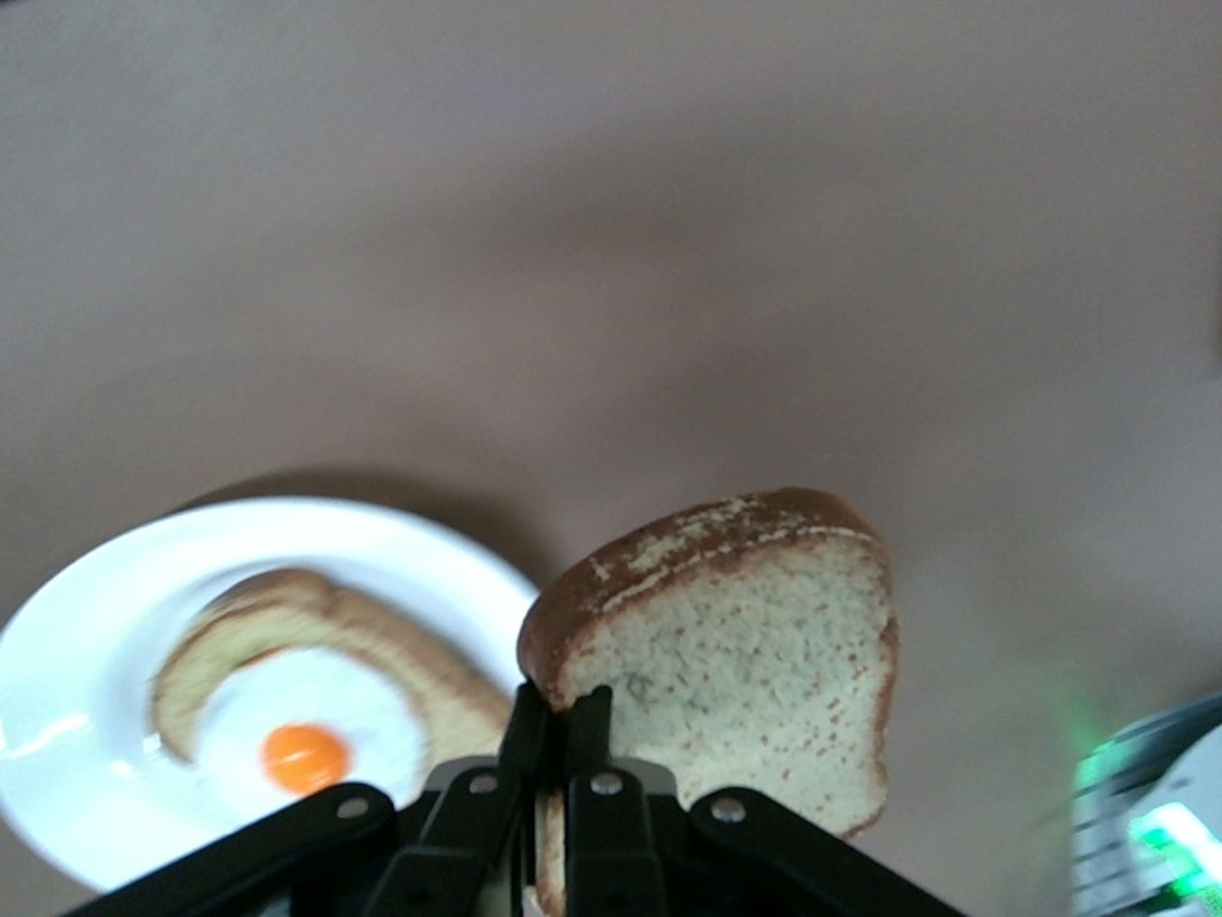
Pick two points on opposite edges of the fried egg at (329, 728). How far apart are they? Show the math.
Real span ≈ 9.0 cm
Endpoints: (199, 740), (417, 720)
Span in pixels = √((417 − 199)² + (740 − 720)²) = 219 px
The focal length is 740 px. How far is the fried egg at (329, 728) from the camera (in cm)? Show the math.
Depth = focal length × real span ÷ span in pixels = 740 × 9.0 ÷ 219 = 30.4 cm
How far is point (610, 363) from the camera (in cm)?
29.1
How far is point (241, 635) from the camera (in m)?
0.281
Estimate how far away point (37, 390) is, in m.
0.253
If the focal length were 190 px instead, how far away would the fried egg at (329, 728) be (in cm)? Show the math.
Depth = focal length × real span ÷ span in pixels = 190 × 9.0 ÷ 219 = 7.8 cm
